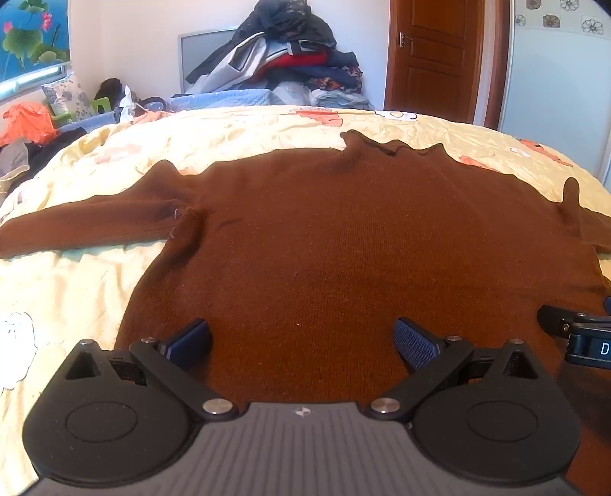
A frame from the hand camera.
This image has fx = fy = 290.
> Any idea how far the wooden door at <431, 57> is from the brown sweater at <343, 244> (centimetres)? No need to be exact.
254 centimetres.
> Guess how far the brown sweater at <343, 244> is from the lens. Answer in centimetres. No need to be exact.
20 centimetres.
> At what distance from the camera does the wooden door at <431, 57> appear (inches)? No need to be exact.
70 inches.
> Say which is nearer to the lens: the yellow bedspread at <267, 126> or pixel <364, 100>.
The yellow bedspread at <267, 126>.
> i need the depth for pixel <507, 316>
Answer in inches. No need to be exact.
6 inches.
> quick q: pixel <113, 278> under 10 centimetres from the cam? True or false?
False.
